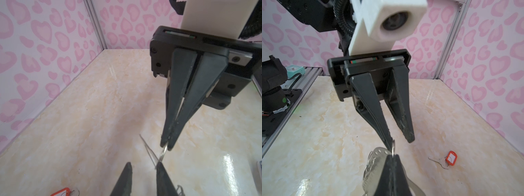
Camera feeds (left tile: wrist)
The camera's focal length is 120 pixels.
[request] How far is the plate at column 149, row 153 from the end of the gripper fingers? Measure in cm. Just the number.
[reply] 19.4
